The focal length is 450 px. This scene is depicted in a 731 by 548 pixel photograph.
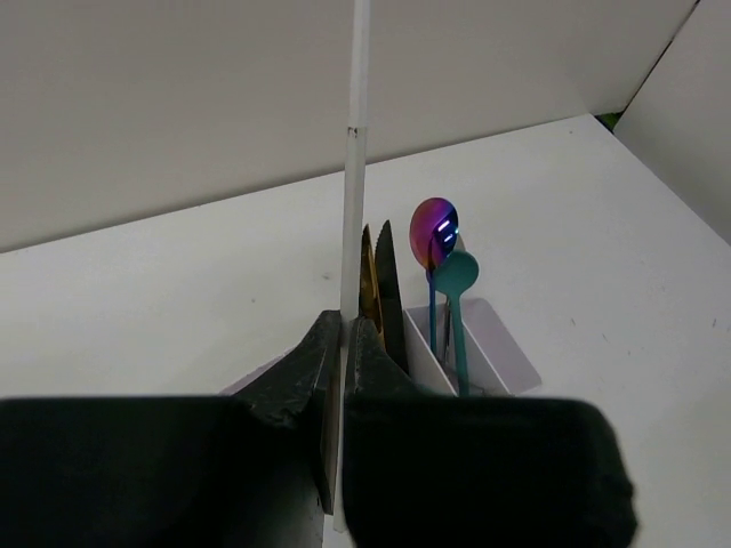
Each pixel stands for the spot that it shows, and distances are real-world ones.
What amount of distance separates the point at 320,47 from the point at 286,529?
442mm

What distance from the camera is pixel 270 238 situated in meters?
0.508

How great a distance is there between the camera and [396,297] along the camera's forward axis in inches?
12.12

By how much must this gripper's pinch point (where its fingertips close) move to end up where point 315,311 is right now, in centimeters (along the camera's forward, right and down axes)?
(31.6, -4.5, 1.7)

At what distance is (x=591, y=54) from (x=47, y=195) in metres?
0.673

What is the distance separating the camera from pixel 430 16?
0.447m

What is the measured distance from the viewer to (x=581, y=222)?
1.917 feet

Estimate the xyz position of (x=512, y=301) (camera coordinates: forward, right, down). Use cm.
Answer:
(50.1, 16.4, 2.7)

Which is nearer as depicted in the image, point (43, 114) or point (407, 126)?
point (43, 114)

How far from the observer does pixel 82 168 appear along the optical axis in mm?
423

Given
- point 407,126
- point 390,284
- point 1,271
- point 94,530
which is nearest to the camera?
point 94,530

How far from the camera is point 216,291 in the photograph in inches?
18.22

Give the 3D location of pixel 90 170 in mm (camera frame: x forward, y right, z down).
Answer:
(428, -265, -104)

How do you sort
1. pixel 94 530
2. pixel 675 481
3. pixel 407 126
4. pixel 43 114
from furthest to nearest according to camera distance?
1. pixel 407 126
2. pixel 675 481
3. pixel 43 114
4. pixel 94 530

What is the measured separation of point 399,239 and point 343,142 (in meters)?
0.137

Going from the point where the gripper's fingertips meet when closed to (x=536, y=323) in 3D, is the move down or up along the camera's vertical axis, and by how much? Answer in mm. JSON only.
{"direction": "down", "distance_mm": 33}

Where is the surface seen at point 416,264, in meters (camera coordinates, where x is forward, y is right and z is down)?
(0.514, 0.058, -0.016)

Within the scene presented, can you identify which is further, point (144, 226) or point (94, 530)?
point (144, 226)

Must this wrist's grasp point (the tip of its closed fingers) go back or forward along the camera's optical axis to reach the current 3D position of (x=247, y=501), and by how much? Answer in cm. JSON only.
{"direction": "back", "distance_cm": 10.4}

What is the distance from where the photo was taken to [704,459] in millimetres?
426

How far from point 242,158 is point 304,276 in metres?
0.150

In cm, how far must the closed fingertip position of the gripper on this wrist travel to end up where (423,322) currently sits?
21.9

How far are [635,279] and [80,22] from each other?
61.0cm

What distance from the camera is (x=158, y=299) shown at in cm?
45.0

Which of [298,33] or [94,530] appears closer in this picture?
[94,530]

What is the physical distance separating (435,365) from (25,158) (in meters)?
0.394

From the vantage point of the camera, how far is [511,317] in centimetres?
48.9
